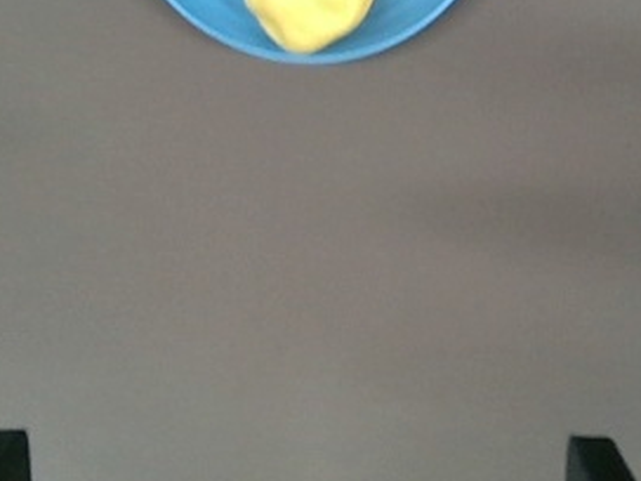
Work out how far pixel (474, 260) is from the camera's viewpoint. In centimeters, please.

55

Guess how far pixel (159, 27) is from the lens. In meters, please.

0.50

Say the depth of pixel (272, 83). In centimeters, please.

51

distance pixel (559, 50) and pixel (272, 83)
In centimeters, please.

16

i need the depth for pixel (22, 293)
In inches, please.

23

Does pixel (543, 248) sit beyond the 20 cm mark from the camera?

Yes.

